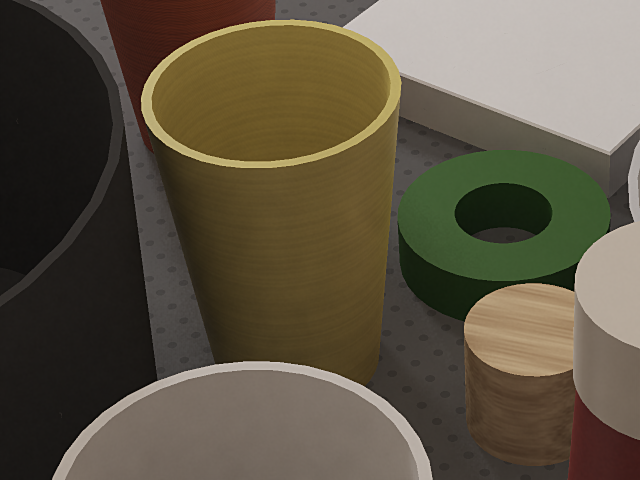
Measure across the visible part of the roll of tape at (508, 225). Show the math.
True size ~ 7.1 cm
Endpoints: (399, 254), (607, 200)
Size in pixels = sqrt((607 - 399)**2 + (254 - 200)**2) = 215 px
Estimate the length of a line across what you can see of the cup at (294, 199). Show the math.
True size ~ 6.5 cm
Endpoints: (164, 189), (390, 208)
Size in pixels = sqrt((390 - 164)**2 + (208 - 189)**2) = 227 px
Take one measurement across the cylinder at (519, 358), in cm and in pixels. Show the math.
True size ~ 5.3 cm
Endpoints: (519, 284), (520, 464)
Size in pixels = sqrt((520 - 519)**2 + (464 - 284)**2) = 180 px
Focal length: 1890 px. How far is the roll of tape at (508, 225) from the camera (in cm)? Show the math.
Depth = focal length * true size / size in pixels = 1890 * 7.1 / 215 = 62.4 cm
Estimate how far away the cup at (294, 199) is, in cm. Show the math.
Depth = focal length * true size / size in pixels = 1890 * 6.5 / 227 = 54.1 cm
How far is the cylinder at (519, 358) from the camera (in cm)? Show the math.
Depth = focal length * true size / size in pixels = 1890 * 5.3 / 180 = 55.6 cm
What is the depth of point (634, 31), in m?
0.695
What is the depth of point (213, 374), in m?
0.455
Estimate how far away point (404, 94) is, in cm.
68.8
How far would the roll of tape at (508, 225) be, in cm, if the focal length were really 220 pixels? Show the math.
Depth = focal length * true size / size in pixels = 220 * 7.1 / 215 = 7.3 cm
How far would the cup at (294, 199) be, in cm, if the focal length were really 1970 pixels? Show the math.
Depth = focal length * true size / size in pixels = 1970 * 6.5 / 227 = 56.4 cm
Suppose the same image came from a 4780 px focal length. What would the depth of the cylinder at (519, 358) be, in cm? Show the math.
Depth = focal length * true size / size in pixels = 4780 * 5.3 / 180 = 140.7 cm
